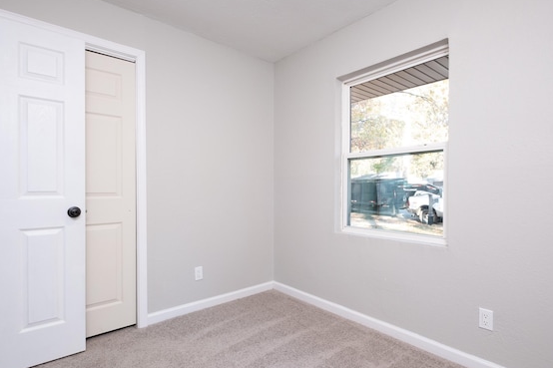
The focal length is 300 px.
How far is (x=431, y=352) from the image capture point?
2.01 metres

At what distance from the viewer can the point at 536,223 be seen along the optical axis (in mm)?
1627

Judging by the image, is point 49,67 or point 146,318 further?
point 146,318

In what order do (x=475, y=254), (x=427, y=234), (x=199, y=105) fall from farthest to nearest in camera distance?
(x=199, y=105) → (x=427, y=234) → (x=475, y=254)

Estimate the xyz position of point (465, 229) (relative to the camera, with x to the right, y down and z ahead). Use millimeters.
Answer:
(1231, 299, 1896)

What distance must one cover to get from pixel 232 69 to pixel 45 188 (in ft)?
6.39

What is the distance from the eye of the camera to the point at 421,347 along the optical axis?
207cm

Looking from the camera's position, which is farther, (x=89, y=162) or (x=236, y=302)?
(x=236, y=302)

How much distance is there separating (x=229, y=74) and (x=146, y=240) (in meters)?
1.80

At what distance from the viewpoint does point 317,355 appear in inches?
79.0

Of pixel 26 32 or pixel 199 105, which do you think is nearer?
pixel 26 32

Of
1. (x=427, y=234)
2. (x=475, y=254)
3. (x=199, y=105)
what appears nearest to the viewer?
(x=475, y=254)

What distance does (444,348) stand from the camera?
196cm

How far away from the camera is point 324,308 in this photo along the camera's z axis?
9.13 ft

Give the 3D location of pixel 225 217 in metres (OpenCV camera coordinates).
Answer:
(-0.52, 0.35, 3.04)

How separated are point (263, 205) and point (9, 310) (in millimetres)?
2185

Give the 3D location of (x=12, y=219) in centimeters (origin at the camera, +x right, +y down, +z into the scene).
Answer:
(-165, 23, 189)

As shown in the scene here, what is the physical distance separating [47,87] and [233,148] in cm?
154

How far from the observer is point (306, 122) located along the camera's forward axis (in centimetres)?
303

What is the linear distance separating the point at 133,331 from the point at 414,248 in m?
2.29

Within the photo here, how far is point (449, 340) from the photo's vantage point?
1947 millimetres

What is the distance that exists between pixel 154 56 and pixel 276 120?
137 centimetres

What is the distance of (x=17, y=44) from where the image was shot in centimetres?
192
